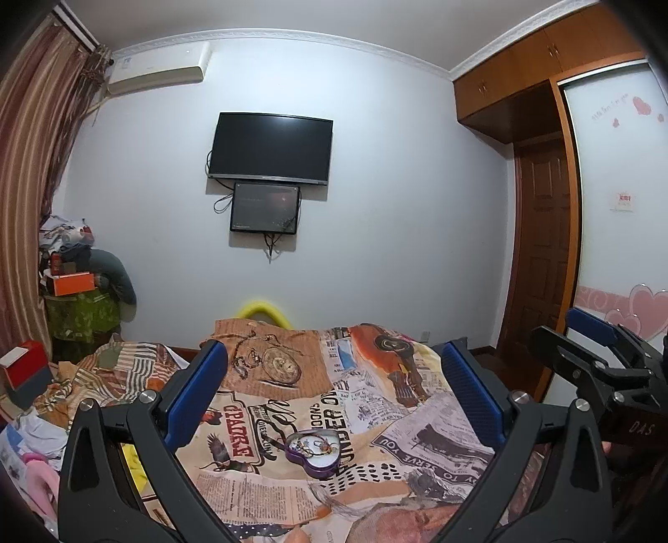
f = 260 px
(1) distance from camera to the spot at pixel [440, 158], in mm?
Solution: 1732 mm
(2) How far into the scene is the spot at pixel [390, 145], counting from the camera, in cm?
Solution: 163.1 cm
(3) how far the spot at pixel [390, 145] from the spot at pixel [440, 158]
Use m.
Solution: 0.433 m
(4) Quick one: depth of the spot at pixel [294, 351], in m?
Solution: 0.837 m
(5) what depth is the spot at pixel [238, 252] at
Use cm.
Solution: 149.3 cm
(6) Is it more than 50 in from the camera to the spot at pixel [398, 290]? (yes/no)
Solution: Yes
